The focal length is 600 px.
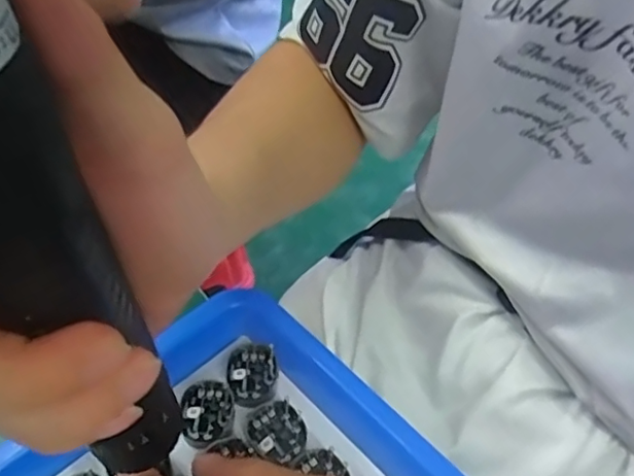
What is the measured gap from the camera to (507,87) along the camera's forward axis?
0.273 meters

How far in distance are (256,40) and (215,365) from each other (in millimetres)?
590

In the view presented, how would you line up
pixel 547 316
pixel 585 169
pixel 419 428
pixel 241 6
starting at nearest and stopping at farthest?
1. pixel 585 169
2. pixel 547 316
3. pixel 419 428
4. pixel 241 6

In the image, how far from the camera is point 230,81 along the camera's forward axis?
78.1 cm

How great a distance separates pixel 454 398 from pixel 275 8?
629 millimetres

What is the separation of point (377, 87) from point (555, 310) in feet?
0.493

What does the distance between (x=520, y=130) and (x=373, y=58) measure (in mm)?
84

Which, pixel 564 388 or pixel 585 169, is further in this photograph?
pixel 564 388

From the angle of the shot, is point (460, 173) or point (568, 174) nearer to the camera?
point (568, 174)

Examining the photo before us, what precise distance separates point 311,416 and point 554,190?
6.13 inches

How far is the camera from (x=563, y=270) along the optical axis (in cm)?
30.5

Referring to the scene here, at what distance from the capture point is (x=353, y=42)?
0.313 meters

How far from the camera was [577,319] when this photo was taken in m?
0.304

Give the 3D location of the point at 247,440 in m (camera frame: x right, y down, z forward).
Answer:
(-0.031, 0.090, 0.268)

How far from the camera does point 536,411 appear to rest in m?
0.342

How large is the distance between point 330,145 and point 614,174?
0.148 meters

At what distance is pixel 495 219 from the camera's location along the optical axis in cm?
32.4

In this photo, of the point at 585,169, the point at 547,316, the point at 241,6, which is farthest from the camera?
the point at 241,6

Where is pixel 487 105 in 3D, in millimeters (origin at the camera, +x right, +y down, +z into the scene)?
(81, -63, 287)

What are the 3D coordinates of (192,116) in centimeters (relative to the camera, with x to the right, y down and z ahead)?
(-17.0, -16.6, 82.7)

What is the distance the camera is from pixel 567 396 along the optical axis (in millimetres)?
341

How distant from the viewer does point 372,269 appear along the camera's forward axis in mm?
445

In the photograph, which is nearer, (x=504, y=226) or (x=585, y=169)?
(x=585, y=169)
